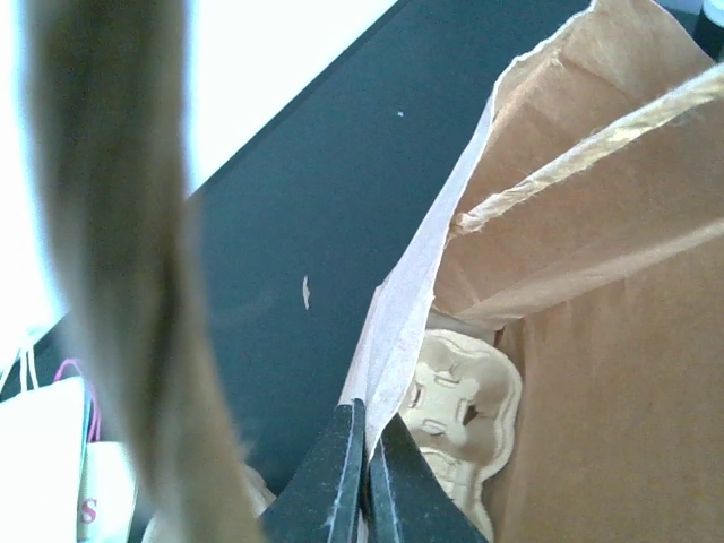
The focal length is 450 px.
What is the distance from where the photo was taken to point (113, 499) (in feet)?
1.410

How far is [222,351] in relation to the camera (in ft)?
1.584

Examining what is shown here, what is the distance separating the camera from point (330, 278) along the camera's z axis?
19.36 inches

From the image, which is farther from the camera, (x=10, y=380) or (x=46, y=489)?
(x=10, y=380)

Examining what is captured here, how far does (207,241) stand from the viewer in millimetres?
560

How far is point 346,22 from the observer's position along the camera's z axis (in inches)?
25.89

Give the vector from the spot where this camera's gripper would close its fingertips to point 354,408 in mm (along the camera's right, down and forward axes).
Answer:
(-2, -7, -9)

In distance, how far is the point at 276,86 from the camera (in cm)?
62.5

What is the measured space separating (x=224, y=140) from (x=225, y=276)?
0.205m

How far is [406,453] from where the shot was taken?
69mm

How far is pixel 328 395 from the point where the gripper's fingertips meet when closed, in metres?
0.350

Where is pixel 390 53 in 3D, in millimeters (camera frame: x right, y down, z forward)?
(40, -319, 638)

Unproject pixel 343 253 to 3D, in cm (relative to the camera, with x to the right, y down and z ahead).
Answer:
(-2.3, -2.3, 50.3)

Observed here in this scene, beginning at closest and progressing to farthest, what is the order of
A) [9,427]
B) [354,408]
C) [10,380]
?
[354,408] → [9,427] → [10,380]

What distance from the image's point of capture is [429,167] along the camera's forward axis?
20.81 inches

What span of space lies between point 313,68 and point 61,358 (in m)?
0.515

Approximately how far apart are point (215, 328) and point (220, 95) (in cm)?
30.0

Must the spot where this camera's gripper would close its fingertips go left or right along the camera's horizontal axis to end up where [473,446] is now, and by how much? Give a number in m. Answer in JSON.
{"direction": "right", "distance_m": 0.072}

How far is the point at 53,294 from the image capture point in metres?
0.544

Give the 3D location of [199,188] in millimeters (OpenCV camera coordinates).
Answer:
(-224, -118, 606)

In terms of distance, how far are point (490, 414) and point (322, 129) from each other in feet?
1.452

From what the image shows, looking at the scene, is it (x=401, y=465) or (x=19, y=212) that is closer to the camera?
(x=401, y=465)

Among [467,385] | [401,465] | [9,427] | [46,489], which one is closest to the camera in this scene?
[401,465]

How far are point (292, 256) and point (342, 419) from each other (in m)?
0.446

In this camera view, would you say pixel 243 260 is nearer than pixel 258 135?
Yes

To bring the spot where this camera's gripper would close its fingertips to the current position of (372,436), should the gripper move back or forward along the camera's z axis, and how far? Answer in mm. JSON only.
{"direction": "back", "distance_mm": 21}

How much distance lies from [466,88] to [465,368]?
0.412 m
